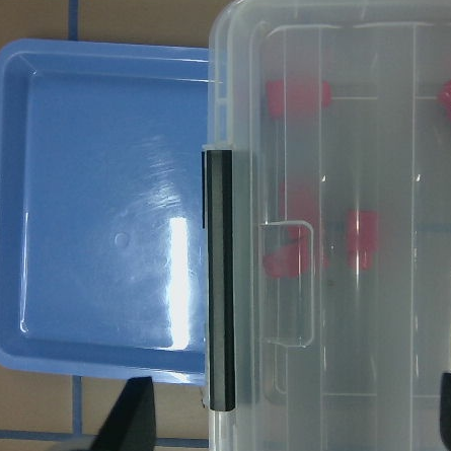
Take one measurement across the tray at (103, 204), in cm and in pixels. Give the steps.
Actual size ≈ 33.3 cm
Edges: (91, 376), (102, 43)
Apparent size = √((102 - 91)² + (376 - 43)²) = 333 px
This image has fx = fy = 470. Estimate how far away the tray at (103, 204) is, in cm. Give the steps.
Depth = focal length · actual size / apparent size = 470 · 33.3 / 333 = 47.0 cm
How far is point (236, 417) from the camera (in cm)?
31.8
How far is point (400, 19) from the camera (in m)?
0.314
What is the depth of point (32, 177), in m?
0.492
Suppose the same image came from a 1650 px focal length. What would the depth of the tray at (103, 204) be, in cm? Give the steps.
Depth = focal length · actual size / apparent size = 1650 · 33.3 / 333 = 165.0 cm
